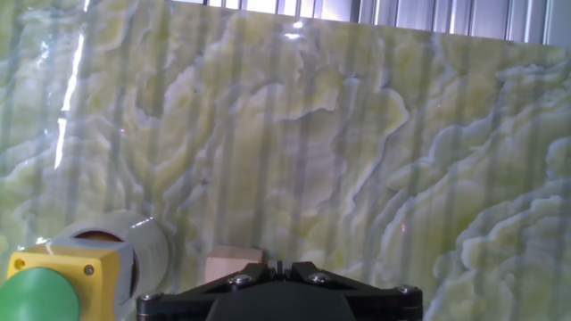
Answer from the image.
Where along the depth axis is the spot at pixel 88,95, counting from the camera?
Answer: approximately 43.5 cm
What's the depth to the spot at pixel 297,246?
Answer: approximately 43.2 cm
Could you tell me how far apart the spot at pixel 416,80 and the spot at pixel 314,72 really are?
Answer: approximately 10.9 cm
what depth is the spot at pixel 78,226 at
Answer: approximately 38.0 cm
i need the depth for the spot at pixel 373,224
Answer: approximately 43.1 cm
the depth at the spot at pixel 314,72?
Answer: approximately 43.2 cm
